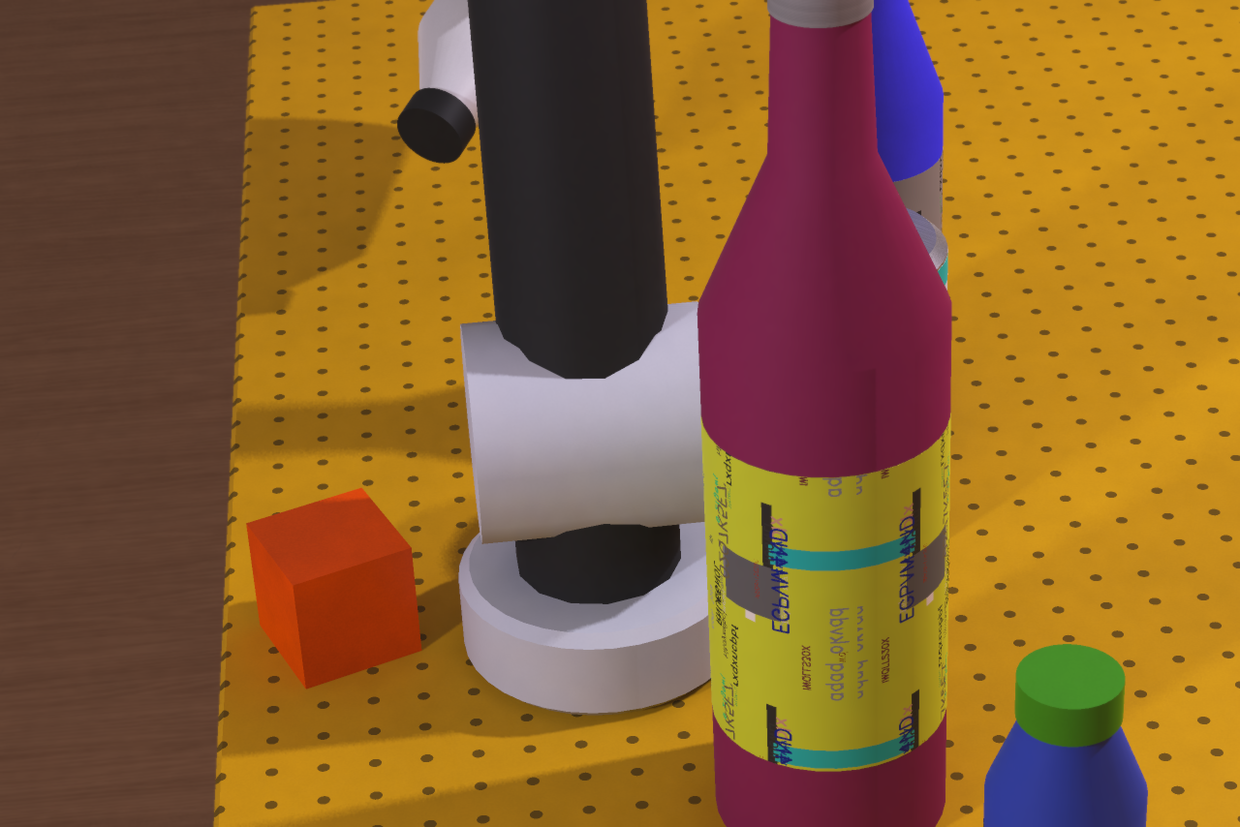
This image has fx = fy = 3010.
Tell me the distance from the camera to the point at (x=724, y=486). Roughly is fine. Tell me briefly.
The point at (x=724, y=486) sits about 36 in away.
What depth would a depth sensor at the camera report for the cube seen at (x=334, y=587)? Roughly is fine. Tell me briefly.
Roughly 41 in from the viewpoint.
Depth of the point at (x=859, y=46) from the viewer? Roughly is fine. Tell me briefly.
About 33 in.
